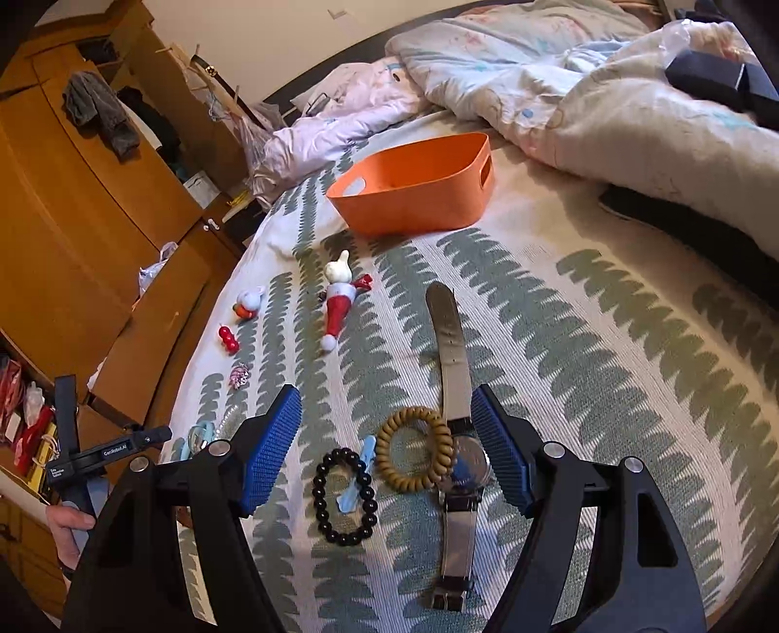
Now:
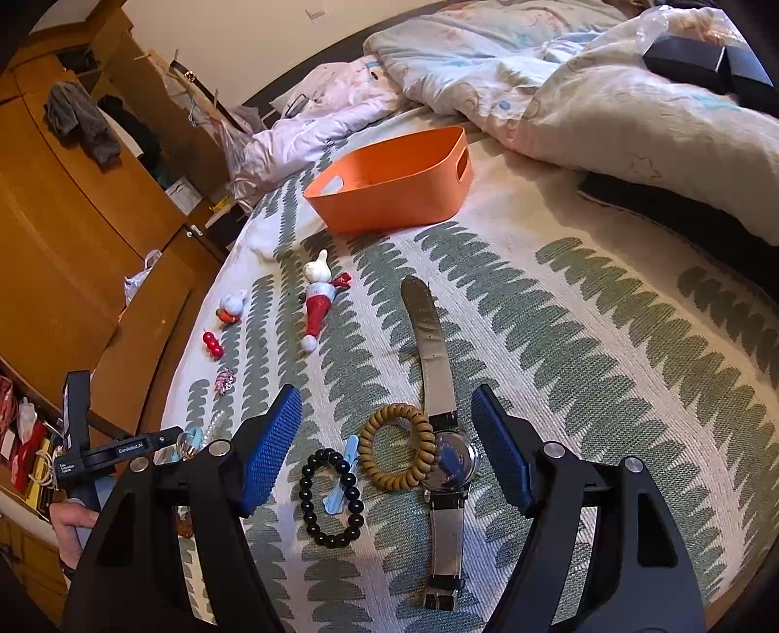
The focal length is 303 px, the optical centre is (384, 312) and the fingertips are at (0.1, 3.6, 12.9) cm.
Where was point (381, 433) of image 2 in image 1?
[398, 435]
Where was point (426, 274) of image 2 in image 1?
[447, 279]
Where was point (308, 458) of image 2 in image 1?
[323, 457]
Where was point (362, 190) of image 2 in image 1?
[385, 192]
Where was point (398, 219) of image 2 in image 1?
[420, 223]
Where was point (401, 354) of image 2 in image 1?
[422, 357]
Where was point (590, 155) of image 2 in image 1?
[612, 168]
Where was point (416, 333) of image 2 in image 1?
[437, 338]
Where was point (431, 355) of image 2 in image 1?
[451, 360]
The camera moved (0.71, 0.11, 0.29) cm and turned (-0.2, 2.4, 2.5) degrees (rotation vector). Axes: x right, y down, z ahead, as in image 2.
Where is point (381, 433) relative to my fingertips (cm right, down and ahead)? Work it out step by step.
Same point in image 1: (398, 435)
Lens distortion: too large to triangulate
Depth by eye ~ 18.7 cm
Right of the camera ~ -0.2 cm
Down from the camera ~ 8.0 cm
From the fingertips = (right, down, depth) - fingertips = (-0.2, 8.0, 18.7) - (0.1, 3.6, 12.9) = (-0.3, 4.4, 5.8) cm
Is that point where the fingertips would close? no
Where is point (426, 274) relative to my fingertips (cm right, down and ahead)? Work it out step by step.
Same point in image 1: (447, 279)
Lens distortion: small
Without the rotation = (447, 279) rotated by (0.2, -2.4, -2.5) degrees = (432, 276)
Disparity in x = 432 - 426 = 6 px, too small to triangulate
Depth by eye ~ 25.6 cm
Right of the camera = (x - centre x) * depth / focal length = (426 - 384) * 25.6 / 303 = 3.5 cm
Down from the camera = (y - centre y) * depth / focal length = (274 - 312) * 25.6 / 303 = -3.2 cm
From the fingertips = (right, down, depth) - fingertips = (3.5, -3.2, 25.6) - (0.1, 3.6, 12.9) = (3.4, -6.8, 12.7) cm
Is that point where the fingertips would close? no
